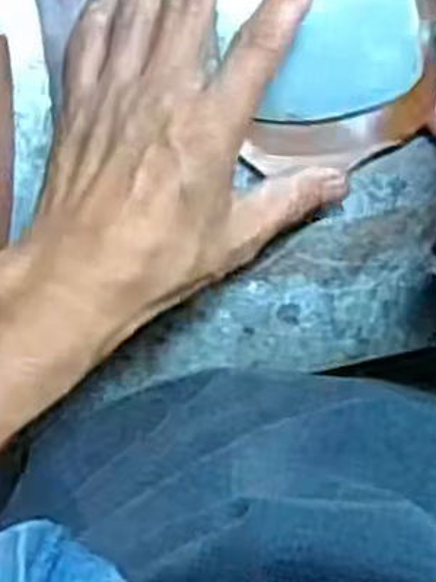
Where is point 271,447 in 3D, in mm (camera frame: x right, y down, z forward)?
(18, 52, 365)

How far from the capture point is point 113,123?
0.393 meters

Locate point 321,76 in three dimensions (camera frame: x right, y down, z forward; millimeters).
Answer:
(45, -93, 451)

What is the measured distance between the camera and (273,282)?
1.516 feet

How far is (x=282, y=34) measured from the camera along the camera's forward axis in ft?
1.330

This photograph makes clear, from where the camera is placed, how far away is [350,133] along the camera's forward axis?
1.481ft

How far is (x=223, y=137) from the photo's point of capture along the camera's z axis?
38.9cm

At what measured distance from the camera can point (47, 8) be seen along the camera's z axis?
0.441 m

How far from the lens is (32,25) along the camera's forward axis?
0.442 meters

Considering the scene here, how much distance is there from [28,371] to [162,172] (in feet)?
0.277

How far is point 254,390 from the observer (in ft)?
1.317

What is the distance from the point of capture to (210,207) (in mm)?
390

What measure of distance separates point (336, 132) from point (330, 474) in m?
0.162

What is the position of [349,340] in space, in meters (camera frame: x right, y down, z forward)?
(0.057, 0.021, 0.465)
